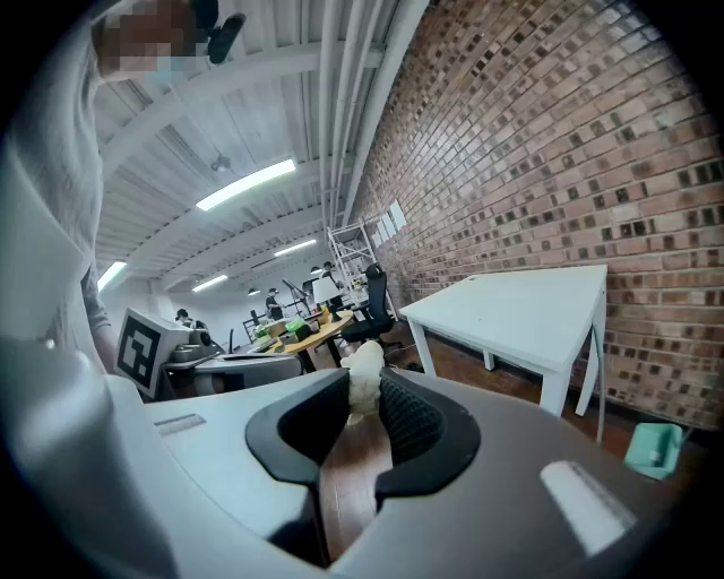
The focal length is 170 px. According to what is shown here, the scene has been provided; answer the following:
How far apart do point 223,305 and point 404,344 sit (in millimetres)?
4543

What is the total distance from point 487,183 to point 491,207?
13.2cm

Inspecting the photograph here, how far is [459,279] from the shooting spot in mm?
1228

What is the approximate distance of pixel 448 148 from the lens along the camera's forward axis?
32.62 inches

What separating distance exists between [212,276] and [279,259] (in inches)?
79.25

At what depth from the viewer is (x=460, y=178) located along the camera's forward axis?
86.3 cm

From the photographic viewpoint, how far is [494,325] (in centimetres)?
41.7

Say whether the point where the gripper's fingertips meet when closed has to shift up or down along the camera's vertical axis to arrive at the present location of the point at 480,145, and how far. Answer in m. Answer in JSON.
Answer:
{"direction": "up", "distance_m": 0.787}

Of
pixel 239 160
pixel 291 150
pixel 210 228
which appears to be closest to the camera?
pixel 239 160

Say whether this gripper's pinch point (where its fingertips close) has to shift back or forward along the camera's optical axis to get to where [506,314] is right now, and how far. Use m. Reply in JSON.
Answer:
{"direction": "forward", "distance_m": 0.327}

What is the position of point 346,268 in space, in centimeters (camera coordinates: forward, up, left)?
(324.6, 31.5, 35.3)

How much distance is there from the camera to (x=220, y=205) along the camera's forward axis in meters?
1.969

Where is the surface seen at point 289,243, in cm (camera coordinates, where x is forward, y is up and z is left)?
(402.9, 104.3, 192.0)

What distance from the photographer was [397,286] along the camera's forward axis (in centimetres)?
252.5

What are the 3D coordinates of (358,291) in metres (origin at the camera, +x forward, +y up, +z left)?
(3.146, -0.117, 0.131)

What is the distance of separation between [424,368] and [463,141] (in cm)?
136.3

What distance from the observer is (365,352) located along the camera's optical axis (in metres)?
0.113

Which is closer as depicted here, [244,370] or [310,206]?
[244,370]

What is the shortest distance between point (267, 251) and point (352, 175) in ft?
9.350

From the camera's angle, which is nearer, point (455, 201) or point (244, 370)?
point (244, 370)

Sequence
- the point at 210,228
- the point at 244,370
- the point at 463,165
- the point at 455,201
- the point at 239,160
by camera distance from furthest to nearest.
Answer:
the point at 210,228
the point at 239,160
the point at 455,201
the point at 463,165
the point at 244,370

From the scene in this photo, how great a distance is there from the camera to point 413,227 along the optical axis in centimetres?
157.9

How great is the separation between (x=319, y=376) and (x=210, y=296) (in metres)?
5.424

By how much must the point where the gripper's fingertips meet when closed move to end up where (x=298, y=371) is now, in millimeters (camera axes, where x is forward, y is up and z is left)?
(47, -34, 60)

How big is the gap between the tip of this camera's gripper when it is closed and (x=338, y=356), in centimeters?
161.9

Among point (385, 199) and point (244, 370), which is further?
point (385, 199)

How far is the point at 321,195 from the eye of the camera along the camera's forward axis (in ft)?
8.962
